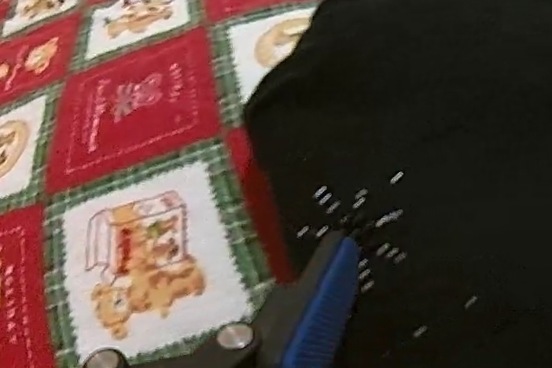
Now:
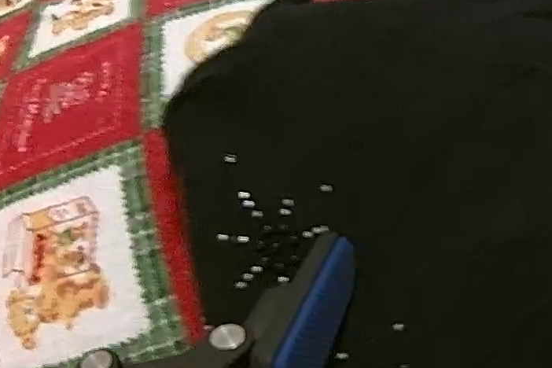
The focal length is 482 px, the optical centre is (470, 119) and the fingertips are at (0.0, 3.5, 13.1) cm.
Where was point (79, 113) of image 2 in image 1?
[153, 113]
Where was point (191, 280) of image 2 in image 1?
[289, 265]
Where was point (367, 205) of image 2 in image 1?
[432, 194]
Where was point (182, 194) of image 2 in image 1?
[269, 188]
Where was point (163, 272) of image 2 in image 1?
[261, 259]
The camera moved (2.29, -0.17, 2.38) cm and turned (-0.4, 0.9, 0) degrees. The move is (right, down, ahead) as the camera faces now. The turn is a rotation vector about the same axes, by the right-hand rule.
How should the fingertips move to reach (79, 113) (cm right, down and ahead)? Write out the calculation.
In image 1: (153, 113)
Lens distortion: too large to triangulate
Depth by eye ≈ 16.0 cm
Right of the camera ≈ -17.1 cm
Down from the camera ≈ -0.3 cm
From the fingertips = (right, down, depth) − fingertips = (-17.1, -0.3, 16.0) − (0.0, 3.5, 13.1) = (-17.1, -3.8, 2.9) cm
If I closed now, would that point be between the fingertips? no
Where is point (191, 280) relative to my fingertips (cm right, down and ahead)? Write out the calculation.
In image 1: (289, 265)
Lens distortion: too large to triangulate
Depth by eye ≈ 12.3 cm
Right of the camera ≈ -8.5 cm
Down from the camera ≈ 4.9 cm
From the fingertips = (right, down, depth) − fingertips = (-8.5, 4.9, 12.3) − (0.0, 3.5, 13.1) = (-8.5, 1.4, -0.8) cm
If I closed now, would that point be between the fingertips? no
